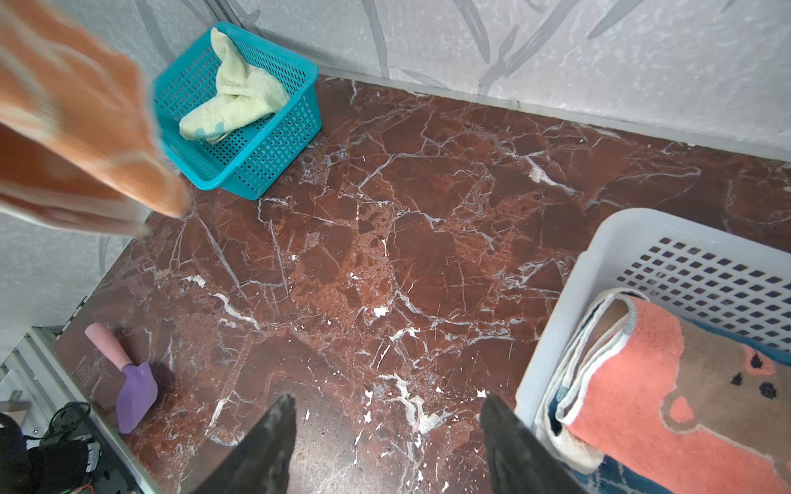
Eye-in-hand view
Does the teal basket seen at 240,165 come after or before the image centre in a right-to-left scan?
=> after
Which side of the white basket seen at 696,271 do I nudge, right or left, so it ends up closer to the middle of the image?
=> right
